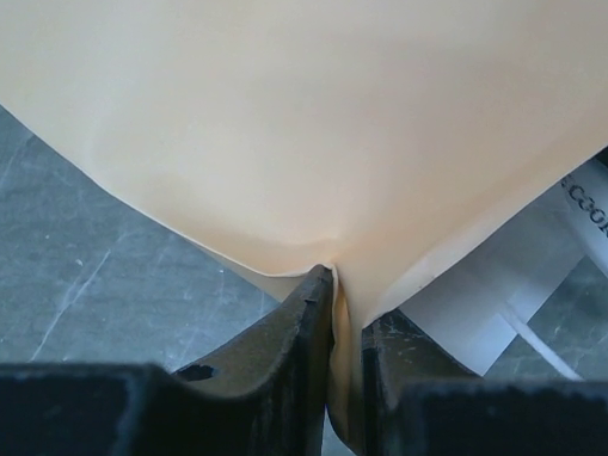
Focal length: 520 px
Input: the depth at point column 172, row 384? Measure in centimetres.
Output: 4 cm
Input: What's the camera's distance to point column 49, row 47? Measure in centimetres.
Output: 27 cm
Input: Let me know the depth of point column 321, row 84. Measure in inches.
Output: 8 in
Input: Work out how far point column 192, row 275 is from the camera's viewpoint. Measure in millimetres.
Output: 295 mm
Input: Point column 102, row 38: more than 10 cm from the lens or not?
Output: yes
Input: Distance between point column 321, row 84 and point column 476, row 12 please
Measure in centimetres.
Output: 7 cm
